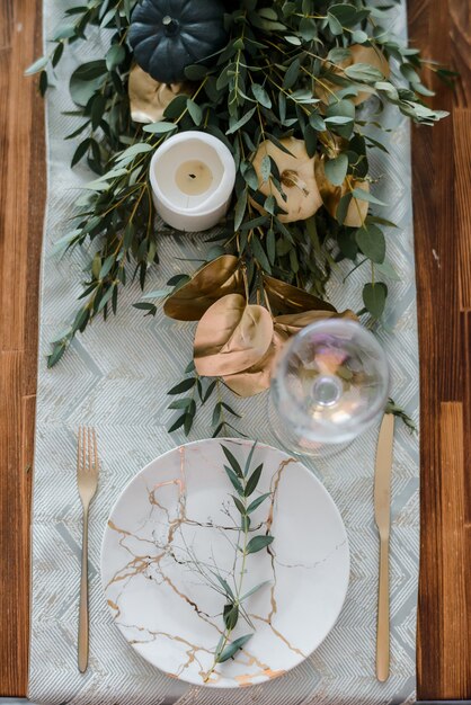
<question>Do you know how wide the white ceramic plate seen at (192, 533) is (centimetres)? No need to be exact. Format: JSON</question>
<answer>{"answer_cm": 21}</answer>
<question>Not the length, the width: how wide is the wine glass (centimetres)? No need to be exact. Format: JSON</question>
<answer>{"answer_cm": 9}</answer>
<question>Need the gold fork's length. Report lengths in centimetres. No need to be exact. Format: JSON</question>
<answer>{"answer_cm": 21}</answer>
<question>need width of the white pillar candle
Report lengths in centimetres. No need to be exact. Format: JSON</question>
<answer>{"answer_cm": 7}</answer>
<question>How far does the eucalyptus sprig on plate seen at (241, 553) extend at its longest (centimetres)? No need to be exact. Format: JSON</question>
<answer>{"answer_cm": 20}</answer>
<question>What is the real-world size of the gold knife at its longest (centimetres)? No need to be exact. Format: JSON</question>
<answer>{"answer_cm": 23}</answer>
